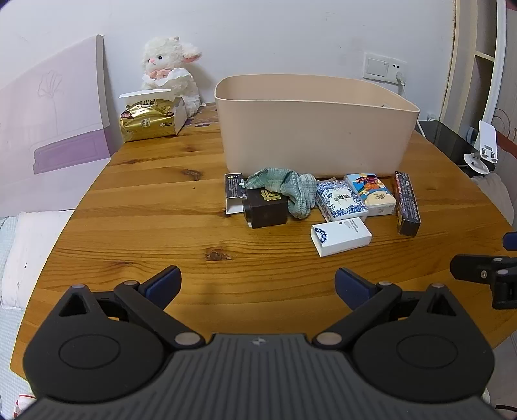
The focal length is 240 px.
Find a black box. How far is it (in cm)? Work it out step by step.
Pixel: (264, 207)
Edge pixels: (243, 208), (287, 207)
Apparent span = √((287 - 243)² + (208 - 207)²) = 44 px
Real span ≈ 4.7 cm
Depth = focal length × real span / apparent span = 240 × 4.7 / 44 = 25.6 cm
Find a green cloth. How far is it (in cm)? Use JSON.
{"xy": [284, 181], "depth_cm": 25.5}
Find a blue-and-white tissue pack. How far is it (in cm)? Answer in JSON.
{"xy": [338, 202], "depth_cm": 27.0}
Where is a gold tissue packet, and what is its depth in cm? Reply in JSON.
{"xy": [151, 117], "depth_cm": 45.1}
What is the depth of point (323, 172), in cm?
32.4
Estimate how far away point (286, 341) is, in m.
0.059
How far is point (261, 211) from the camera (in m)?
0.259
